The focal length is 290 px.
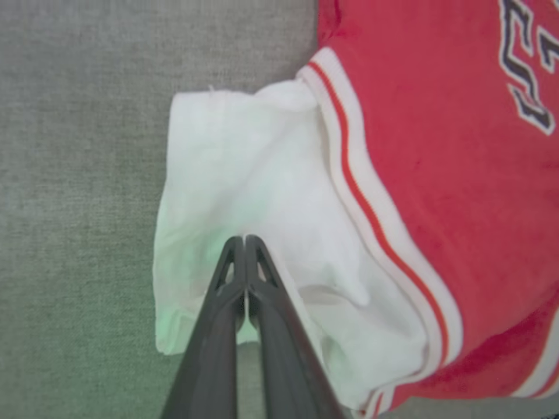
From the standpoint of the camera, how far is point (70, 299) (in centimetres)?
10.9

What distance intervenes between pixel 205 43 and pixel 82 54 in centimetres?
5.4

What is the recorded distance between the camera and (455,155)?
0.143m

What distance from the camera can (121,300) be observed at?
11.4 centimetres

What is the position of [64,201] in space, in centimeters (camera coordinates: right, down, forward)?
(-8.9, -0.3, 10.8)

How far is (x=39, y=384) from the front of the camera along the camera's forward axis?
10.7cm

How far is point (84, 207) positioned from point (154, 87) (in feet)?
0.196

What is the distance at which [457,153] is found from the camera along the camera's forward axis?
0.143m

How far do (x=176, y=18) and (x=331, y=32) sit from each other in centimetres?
7.2

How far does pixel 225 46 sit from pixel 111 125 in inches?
2.45

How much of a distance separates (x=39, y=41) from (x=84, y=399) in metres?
0.156

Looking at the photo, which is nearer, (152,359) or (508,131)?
(152,359)

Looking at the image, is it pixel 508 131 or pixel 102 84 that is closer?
pixel 102 84

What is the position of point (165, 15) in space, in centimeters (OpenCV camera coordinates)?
(-5.2, -8.9, 12.2)

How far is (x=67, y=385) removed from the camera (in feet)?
0.361

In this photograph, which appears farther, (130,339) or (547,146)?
(547,146)

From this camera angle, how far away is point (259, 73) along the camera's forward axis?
0.130 meters

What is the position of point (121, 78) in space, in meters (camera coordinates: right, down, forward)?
(-0.069, -0.057, 0.115)

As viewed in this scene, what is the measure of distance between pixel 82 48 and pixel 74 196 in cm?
6.6

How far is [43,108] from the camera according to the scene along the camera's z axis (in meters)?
0.107

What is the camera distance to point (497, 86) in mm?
156
